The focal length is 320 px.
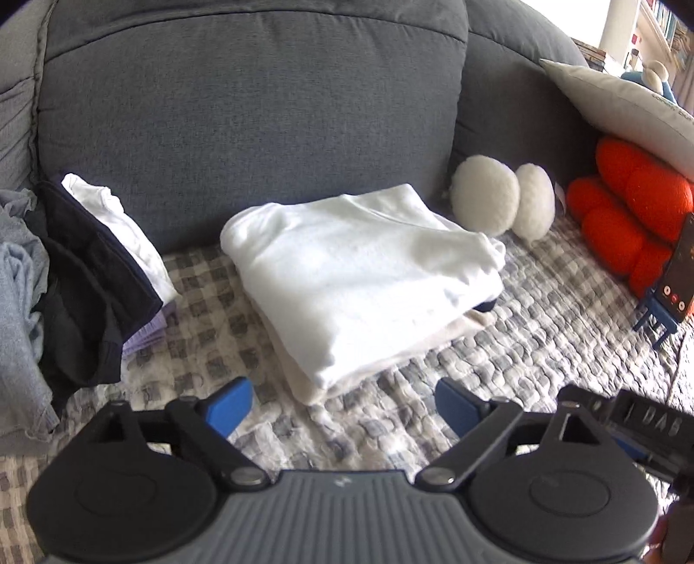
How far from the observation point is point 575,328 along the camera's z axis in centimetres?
33.1

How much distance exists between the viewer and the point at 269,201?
1.059 feet

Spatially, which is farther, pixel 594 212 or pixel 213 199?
pixel 594 212

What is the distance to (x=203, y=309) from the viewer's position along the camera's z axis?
11.38 inches

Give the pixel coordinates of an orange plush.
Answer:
[629, 209]

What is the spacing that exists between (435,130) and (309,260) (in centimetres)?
27.6

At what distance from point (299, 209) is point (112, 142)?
21.2 centimetres

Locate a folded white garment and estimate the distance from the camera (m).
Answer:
(365, 278), 0.219 m

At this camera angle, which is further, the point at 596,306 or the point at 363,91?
the point at 596,306

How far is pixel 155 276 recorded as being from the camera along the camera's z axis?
25.9 centimetres

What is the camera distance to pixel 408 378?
0.926ft

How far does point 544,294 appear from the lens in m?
0.365

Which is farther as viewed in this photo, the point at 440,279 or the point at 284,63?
the point at 284,63

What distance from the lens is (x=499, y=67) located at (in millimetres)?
378

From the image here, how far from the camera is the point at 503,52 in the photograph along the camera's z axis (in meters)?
0.367

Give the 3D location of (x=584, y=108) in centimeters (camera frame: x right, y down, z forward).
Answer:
(44.0, -35.7, 37.9)

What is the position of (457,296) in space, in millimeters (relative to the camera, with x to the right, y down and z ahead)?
(85, -7, 230)

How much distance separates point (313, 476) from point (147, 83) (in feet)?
1.160

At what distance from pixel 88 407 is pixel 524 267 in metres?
0.519

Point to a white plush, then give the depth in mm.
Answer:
(504,199), 364 mm
